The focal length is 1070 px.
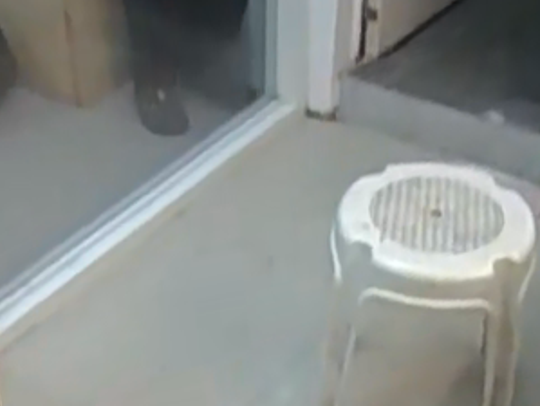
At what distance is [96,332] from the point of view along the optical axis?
7.204 ft

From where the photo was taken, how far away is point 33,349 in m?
2.15

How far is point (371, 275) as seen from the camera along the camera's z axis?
171.1 centimetres

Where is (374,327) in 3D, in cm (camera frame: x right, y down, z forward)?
(20.4, 24.3, 206.8)

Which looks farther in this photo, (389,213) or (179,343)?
(179,343)

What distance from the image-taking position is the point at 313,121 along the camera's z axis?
2.87 m

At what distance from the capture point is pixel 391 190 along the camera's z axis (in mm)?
1836

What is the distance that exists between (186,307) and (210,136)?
726 mm

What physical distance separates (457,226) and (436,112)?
43.96 inches

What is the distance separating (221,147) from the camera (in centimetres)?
287.1

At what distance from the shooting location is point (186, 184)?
2.72 m

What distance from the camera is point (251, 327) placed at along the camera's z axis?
7.375ft

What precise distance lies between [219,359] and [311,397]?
0.729ft

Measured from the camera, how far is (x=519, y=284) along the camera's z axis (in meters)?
1.69

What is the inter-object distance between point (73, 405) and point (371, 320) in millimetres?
603

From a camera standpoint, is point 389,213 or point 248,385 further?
point 248,385

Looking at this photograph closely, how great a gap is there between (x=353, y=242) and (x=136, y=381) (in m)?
0.64

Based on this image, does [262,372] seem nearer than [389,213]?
No

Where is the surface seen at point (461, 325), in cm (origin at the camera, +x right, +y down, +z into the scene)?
(36.6, 23.5, 202.9)

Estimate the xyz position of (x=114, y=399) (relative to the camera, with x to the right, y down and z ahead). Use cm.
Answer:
(-30.4, 38.5, 206.0)

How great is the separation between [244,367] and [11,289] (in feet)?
1.71
